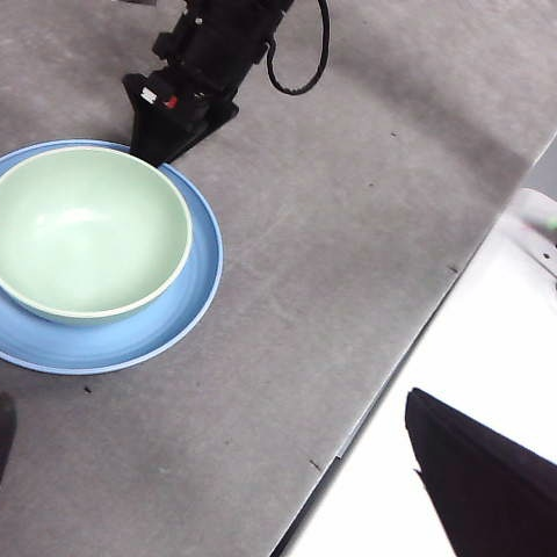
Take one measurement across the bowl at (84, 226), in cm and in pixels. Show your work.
Actual size ≈ 13.9 cm
Edges: (16, 300), (150, 165)
Apparent size = √((150 - 16)² + (300 - 165)²) = 190 px
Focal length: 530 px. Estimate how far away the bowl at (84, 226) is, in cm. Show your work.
Distance from the camera = focal length · actual size / apparent size = 530 · 13.9 / 190 = 38.8 cm
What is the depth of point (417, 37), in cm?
63.7
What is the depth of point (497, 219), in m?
0.50
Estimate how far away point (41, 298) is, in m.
0.36
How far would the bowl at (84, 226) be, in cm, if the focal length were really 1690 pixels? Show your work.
Distance from the camera = focal length · actual size / apparent size = 1690 · 13.9 / 190 = 123.6 cm
